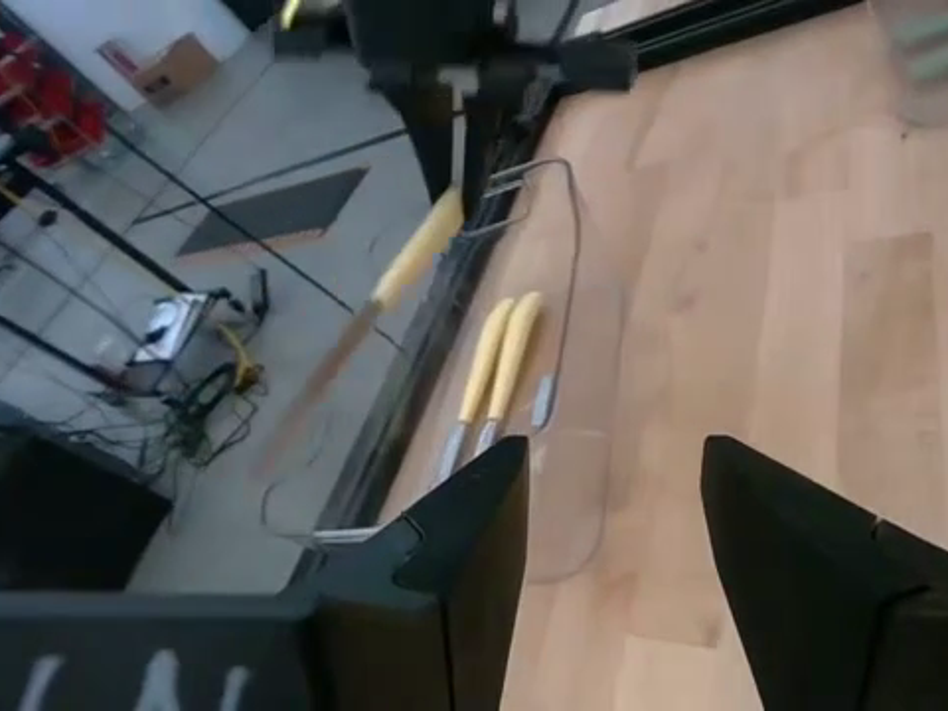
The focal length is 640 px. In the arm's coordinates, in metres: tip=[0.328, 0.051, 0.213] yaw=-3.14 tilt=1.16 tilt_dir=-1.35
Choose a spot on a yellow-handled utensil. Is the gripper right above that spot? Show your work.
Yellow-handled utensil: pixel (526, 313)
Where the gripper would land: below the picture
Error right in the picture ~ -0.146 m
Error up in the picture ~ 0.305 m
Picture right, in the arm's axes = (cos(yaw), sin(yaw)) = (cos(-3.14), sin(-3.14)) = (-1.000, -0.002)
Picture up, in the arm's axes = (-sin(yaw), cos(yaw)) = (0.002, -1.000)
Move = error right * picture right + error up * picture up = -0.146 * (-1.000, -0.002) + 0.305 * (0.002, -1.000) = (0.147, -0.305) m
New position = tip + move = (0.328, 0.051) + (0.147, -0.305) = (0.475, -0.254) m
Length of the move = sqrt(0.147**2 + (-0.305)**2) = 0.339 m
Lined up (within 0.02 m)? 0.339 >= 0.02, so no
